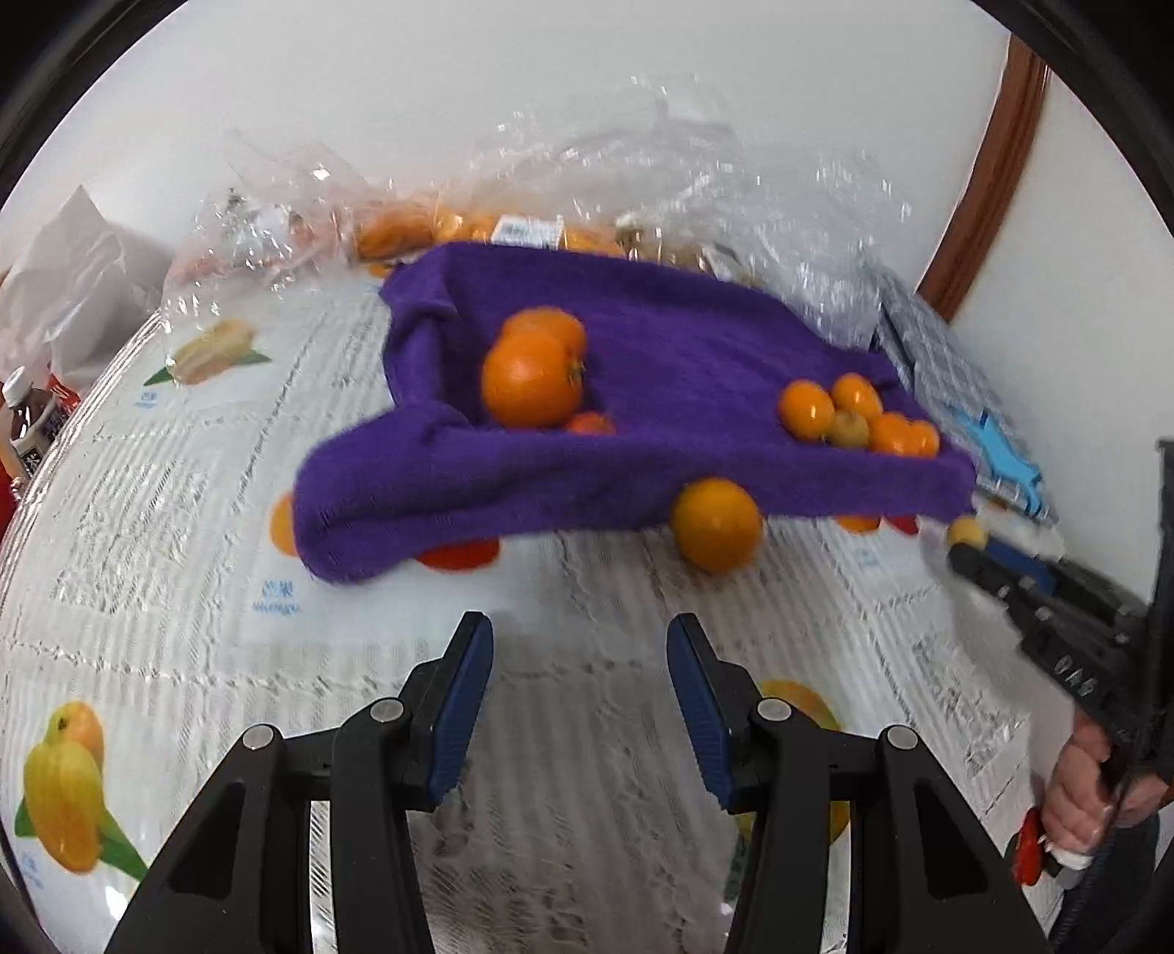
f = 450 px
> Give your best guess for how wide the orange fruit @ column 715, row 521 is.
around 3.1 cm
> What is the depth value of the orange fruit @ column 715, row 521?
around 14.6 cm
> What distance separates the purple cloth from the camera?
around 26.7 cm
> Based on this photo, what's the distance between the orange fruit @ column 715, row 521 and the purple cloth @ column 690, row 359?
around 15.8 cm
